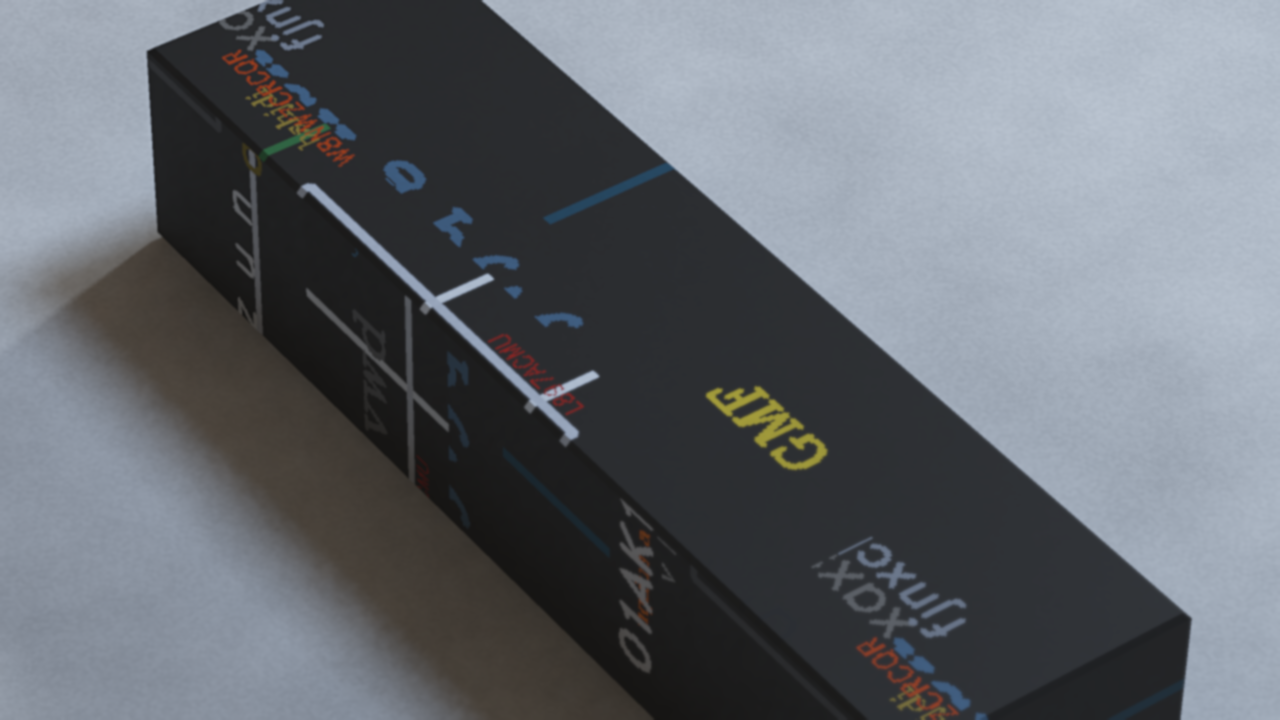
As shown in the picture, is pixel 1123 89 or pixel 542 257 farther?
pixel 1123 89

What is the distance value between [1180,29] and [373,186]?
14.8cm

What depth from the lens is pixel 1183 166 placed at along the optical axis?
0.779 meters

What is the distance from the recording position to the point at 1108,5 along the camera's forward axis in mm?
808

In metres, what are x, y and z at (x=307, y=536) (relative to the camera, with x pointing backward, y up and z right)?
(-0.716, -0.024, -0.045)

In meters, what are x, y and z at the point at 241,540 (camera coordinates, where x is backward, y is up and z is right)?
(-0.715, -0.024, -0.054)

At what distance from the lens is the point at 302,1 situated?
0.749 m

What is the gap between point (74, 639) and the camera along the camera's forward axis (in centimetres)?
70.1

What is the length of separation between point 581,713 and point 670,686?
0.051 ft

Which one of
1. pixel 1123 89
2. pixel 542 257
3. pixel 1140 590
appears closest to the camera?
pixel 1140 590

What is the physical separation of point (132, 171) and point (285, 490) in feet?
0.240

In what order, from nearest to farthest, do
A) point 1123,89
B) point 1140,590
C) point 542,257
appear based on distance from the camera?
point 1140,590
point 542,257
point 1123,89

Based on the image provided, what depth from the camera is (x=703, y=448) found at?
67.9 cm

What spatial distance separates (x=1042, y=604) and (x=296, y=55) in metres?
0.146

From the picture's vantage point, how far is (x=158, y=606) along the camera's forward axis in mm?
706

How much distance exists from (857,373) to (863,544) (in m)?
0.033

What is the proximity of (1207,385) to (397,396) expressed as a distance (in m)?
0.115

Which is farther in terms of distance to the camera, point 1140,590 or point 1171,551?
point 1171,551

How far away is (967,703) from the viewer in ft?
2.115

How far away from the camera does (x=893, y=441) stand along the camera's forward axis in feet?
2.233

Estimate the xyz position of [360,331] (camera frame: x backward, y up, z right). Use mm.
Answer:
(-718, 4, -38)

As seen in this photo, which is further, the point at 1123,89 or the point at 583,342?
the point at 1123,89

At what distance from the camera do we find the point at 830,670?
25.54 inches
